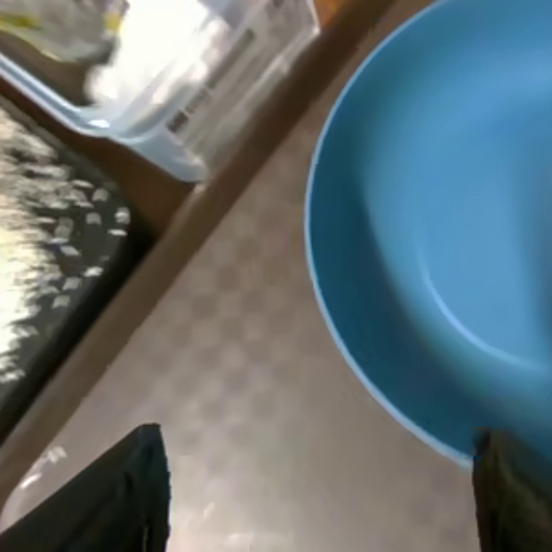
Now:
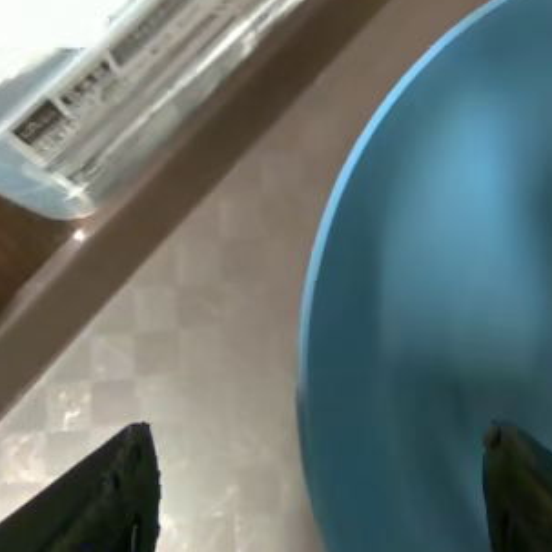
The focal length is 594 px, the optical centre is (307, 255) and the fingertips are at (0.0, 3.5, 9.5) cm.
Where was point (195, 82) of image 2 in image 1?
[256, 93]
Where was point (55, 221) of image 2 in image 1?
[186, 181]
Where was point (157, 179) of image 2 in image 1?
[240, 152]
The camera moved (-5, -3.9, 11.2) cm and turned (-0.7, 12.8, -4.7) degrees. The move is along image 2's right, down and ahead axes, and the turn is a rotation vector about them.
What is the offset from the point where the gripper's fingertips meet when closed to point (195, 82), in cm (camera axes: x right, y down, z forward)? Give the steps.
In image 1: (256, 93)
Lens distortion: small
With the camera's turn undone = (256, 93) rotated by (0.7, -12.8, 4.7) degrees = (132, 69)
Shift in x = 132 - 195 = -63 px
Pixels from centre = 132 - 307 = -175 px
Depth = (focal length · move right - pixels from centre · move ahead) / shift = (594 · (-5) - (-175) · 11.2) / (-63) = (-2970 - (-1960)) / (-63) = -1010 / (-63) = 16.0 cm
Right of the camera = (x - centre x) · depth / focal length = (195 - 307) · 16.0 / 594 = -3.0 cm
Down from the camera = (y - centre y) · depth / focal length = (82 - 255) · 16.0 / 594 = -4.7 cm
Offset = (right, down, depth) - fingertips = (-3.0, -4.7, 16.0) - (0.0, 3.5, 9.5) = (-3.0, -8.2, 6.5) cm
If I closed now, would that point be between the fingertips? no
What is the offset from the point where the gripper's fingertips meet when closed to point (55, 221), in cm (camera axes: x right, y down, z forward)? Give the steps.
In image 1: (186, 181)
Lens distortion: small
With the camera's turn undone = (186, 181) rotated by (0.7, -12.8, 4.7) degrees = (46, 152)
Shift in y = 152 - 221 = -69 px
Pixels from centre = 152 - 255 = -103 px
Depth = (focal length · move down - pixels from centre · move ahead) / shift = (594 · (-3.9) - (-103) · 11.2) / (-69) = (-2316.6 - (-1153.6)) / (-69) = -1163 / (-69) = 16.9 cm
Right of the camera = (x - centre x) · depth / focal length = (55 - 307) · 16.9 / 594 = -7.2 cm
Down from the camera = (y - centre y) · depth / focal length = (221 - 255) · 16.9 / 594 = -1.0 cm
Offset = (right, down, depth) - fingertips = (-7.2, -1.0, 16.9) - (0.0, 3.5, 9.5) = (-7.2, -4.5, 7.4) cm
If I closed now, would that point be between the fingertips? no
